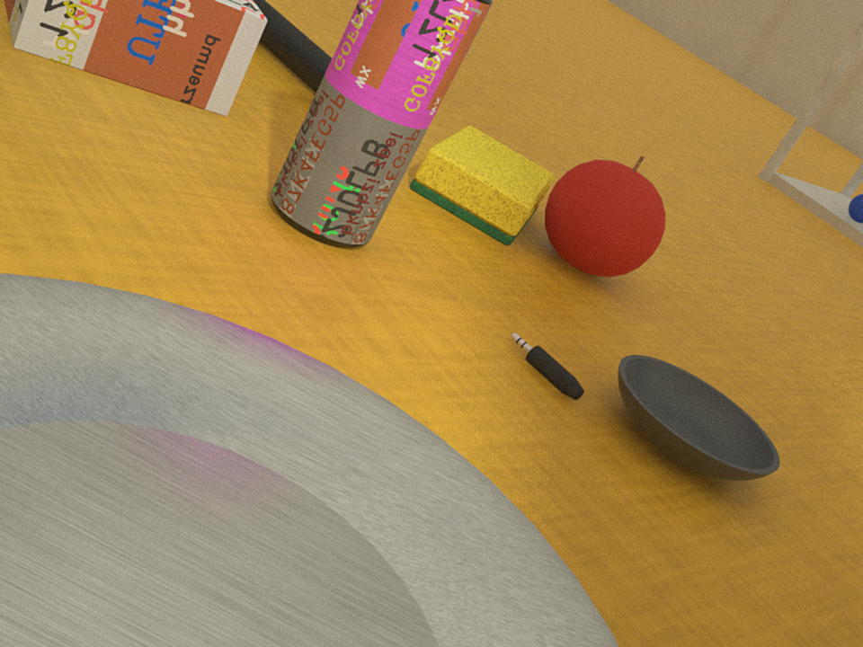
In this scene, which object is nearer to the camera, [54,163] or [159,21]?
[54,163]

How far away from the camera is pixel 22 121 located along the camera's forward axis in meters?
0.43

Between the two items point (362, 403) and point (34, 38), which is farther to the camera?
point (34, 38)

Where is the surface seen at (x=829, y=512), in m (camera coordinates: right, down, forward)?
(0.193, 0.092, 0.491)

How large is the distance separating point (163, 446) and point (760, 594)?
0.780 ft

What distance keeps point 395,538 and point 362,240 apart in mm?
211

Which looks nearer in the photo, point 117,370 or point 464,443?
point 117,370

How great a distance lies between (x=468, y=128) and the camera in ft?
2.24

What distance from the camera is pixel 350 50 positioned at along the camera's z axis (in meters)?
0.44

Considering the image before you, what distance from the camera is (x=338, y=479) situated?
0.31 metres

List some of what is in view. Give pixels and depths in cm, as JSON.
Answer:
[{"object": "bowl", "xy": [694, 420], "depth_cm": 49.5}]

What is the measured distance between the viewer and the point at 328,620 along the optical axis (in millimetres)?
259

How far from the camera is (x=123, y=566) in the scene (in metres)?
0.24

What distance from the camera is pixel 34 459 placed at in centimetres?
25.7

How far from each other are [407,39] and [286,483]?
215 mm

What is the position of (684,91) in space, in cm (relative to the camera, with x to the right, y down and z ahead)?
(47.8, -43.9, 190.8)

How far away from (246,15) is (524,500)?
1.012 feet

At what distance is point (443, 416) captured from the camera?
38.8 cm
